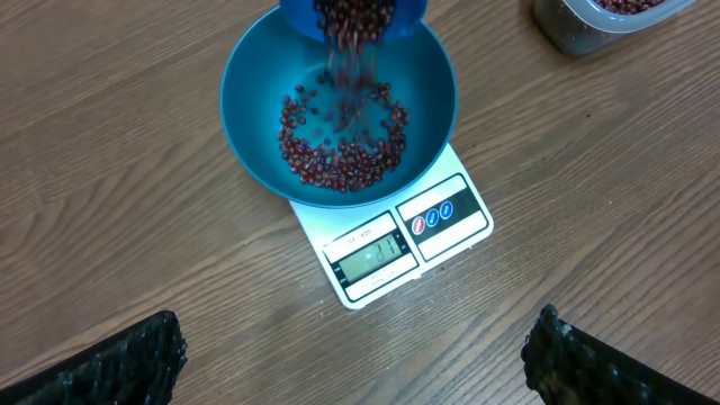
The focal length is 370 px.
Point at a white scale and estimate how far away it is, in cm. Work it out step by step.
Pixel: (384, 241)
Edges: (319, 258), (471, 182)
Apparent span = sqrt((471 - 319)^2 + (258 - 182)^2) = 170 px
Actual span: about 15.1 cm
Distance from the camera = focal length * actual span / apparent span = 370 * 15.1 / 170 = 32.9 cm
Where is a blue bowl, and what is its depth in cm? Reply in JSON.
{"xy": [278, 57], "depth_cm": 30.2}
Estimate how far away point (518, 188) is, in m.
0.35
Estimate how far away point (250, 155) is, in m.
0.27
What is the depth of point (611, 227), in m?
0.34
